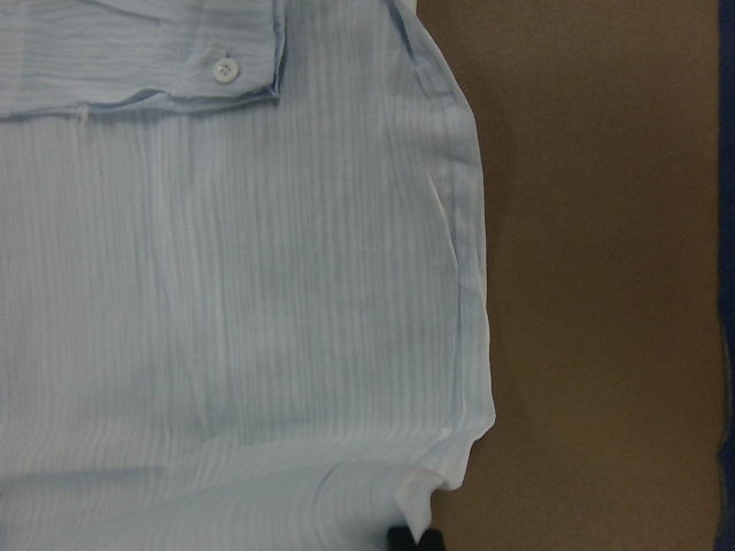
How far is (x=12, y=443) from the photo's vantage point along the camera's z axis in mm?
294

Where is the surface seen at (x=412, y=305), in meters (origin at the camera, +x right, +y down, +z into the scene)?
(0.021, 0.015, 0.252)

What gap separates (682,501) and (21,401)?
0.338 meters

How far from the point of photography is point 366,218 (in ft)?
0.827

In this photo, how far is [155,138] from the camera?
0.266m

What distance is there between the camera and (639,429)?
0.784ft

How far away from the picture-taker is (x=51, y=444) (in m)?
0.290

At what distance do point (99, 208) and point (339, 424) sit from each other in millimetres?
166

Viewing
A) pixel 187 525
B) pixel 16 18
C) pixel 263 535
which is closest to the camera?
pixel 263 535

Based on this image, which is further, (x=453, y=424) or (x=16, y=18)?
(x=16, y=18)

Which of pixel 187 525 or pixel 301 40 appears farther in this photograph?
pixel 301 40

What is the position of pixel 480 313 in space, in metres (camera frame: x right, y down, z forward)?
(0.052, 0.019, 0.245)

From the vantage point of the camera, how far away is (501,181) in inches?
9.53

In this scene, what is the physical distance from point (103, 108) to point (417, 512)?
0.790 feet

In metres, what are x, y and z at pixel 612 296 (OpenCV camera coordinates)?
(0.109, 0.010, 0.237)

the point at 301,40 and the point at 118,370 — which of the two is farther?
the point at 118,370

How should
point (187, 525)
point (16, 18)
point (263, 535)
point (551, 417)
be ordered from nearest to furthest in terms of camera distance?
point (263, 535), point (187, 525), point (551, 417), point (16, 18)

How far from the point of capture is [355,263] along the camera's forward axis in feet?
0.836

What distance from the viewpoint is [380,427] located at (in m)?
0.258

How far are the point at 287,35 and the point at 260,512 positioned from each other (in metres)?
0.209

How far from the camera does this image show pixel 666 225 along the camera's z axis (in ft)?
0.758

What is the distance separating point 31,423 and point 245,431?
124 mm

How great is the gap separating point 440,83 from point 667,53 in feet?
0.319
